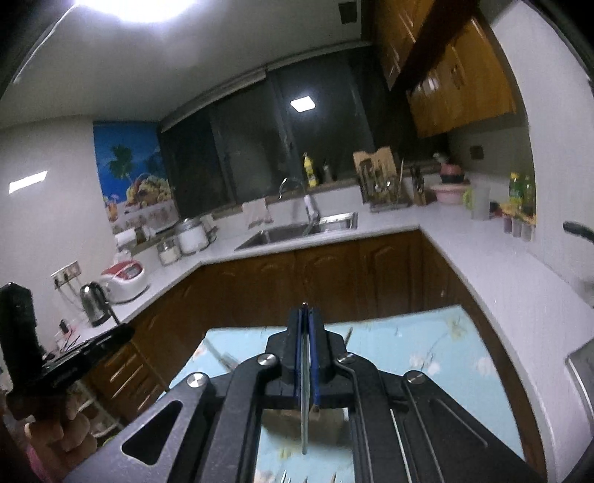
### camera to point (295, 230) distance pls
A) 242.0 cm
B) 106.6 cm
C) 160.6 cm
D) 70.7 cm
C

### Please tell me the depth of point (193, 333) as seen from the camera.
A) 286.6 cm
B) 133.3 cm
B

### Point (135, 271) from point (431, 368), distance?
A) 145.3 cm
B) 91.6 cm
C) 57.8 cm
A

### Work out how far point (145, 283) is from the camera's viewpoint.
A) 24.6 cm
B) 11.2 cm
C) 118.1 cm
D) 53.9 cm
C

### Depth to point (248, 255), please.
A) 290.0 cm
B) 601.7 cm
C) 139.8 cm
C

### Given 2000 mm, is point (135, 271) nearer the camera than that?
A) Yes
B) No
A

